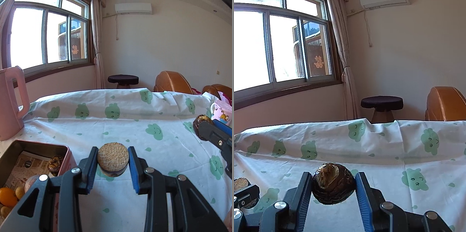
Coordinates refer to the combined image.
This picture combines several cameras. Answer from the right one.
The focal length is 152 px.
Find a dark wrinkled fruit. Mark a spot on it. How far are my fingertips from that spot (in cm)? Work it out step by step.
Where the fingertips would meet: at (333, 178), depth ~ 12.9 cm
Dark wrinkled fruit: at (332, 184), depth ~ 11.1 cm
Forward = object depth - fingertip depth = 11.1 - 12.9 = -1.8 cm
Right of the fingertips ~ -0.1 cm
Down from the fingertips ~ 0.0 cm
Total distance = sqrt(forward**2 + right**2 + down**2) = sqrt((-1.8)**2 + (-0.1)**2 + 0.0**2) = 1.8 cm
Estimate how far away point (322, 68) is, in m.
2.093
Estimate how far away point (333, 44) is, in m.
2.054
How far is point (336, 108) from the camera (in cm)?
226.4
